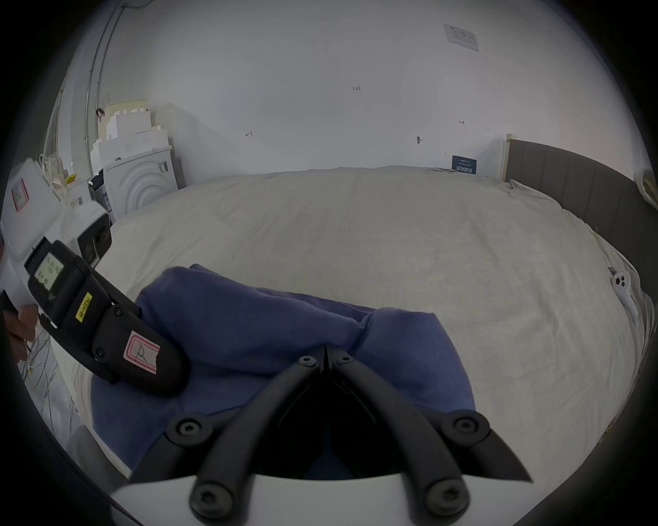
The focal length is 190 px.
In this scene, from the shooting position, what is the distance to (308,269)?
0.208 metres

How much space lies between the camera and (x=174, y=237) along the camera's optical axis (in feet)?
1.001

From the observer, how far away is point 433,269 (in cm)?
19.8

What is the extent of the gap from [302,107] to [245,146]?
41.9cm

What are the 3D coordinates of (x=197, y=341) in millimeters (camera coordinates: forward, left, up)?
(107, 90, -53)

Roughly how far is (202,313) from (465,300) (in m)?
0.221

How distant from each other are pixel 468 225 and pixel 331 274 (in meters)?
0.272

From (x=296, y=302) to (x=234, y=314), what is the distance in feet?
0.134

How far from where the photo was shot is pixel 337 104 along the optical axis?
2.668 ft

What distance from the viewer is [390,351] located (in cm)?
9.9

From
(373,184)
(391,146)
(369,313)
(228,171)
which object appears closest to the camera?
(369,313)

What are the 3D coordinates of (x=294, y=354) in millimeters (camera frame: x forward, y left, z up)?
(107, 20, -54)

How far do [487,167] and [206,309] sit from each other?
1.438 m

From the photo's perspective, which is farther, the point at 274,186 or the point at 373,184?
the point at 274,186

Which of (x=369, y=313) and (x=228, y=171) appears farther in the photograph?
(x=228, y=171)

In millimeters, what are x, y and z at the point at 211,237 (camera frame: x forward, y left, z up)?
(290, 198, 45)

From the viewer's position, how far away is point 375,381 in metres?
0.067

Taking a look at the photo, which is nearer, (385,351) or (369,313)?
(385,351)

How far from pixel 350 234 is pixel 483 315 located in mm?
194

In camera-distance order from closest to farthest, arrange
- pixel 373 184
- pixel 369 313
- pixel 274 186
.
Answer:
pixel 369 313, pixel 373 184, pixel 274 186

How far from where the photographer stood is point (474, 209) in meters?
0.352

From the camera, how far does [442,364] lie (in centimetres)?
8.9

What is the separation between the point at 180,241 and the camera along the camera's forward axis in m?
0.287
